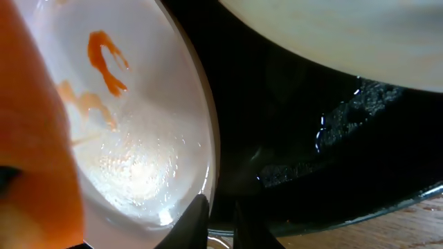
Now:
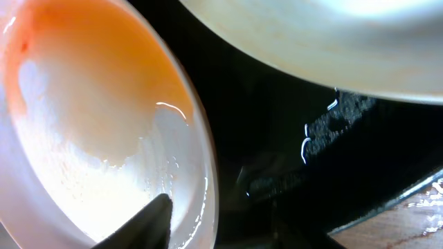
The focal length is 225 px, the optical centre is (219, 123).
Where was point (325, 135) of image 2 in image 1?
[342, 126]
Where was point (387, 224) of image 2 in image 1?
[402, 226]
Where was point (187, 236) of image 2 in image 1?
hidden
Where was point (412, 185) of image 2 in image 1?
[430, 186]
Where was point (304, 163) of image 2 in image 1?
[318, 152]
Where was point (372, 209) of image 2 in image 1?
[383, 207]
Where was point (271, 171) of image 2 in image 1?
[283, 158]
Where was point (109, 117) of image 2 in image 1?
[131, 92]
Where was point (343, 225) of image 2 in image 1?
[350, 220]
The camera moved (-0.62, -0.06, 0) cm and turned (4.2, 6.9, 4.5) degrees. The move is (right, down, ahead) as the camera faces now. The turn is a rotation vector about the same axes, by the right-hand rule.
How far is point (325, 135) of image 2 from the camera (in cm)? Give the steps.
Match in image 1: (342, 126)
Lens distortion: small
Corrected for the turn = (342, 126) rotated by (-4.2, -6.9, -4.5) degrees = (310, 134)
Shift in x = 310 - 325 = -15 px
Pixels from centre = 310 - 219 = 91 px
Depth = (focal length * move right - pixels from centre * move ahead) / shift = (225 * (-0.62) - 91 * 0) / (-15) = (-139.5 - 0) / (-15) = -139.5 / (-15) = 9.3 cm
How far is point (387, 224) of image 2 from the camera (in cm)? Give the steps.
Match in image 1: (402, 226)
Lens distortion: small
Corrected for the turn = (402, 226) rotated by (-4.2, -6.9, -4.5) degrees = (373, 223)
Shift in x = 373 - 387 = -14 px
Pixels from centre = 373 - 219 = 154 px
Depth = (focal length * move right - pixels from centre * move ahead) / shift = (225 * (-0.62) - 154 * 0) / (-14) = (-139.5 - 0) / (-14) = -139.5 / (-14) = 10.0 cm
